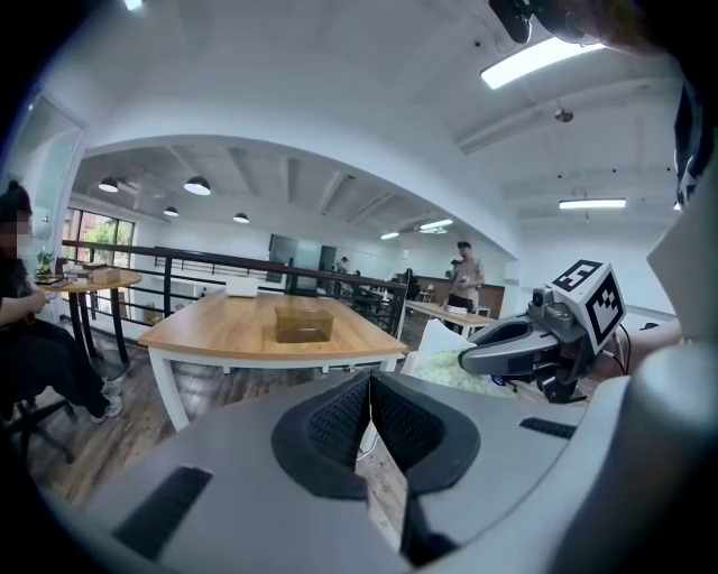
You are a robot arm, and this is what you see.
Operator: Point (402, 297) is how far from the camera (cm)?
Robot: 215.3 centimetres
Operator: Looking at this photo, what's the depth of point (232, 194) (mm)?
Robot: 4981 millimetres
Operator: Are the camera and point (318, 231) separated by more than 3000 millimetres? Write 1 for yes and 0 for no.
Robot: 1
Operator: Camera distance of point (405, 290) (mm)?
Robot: 2152 millimetres
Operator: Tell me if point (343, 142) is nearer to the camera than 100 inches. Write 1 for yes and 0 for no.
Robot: 1
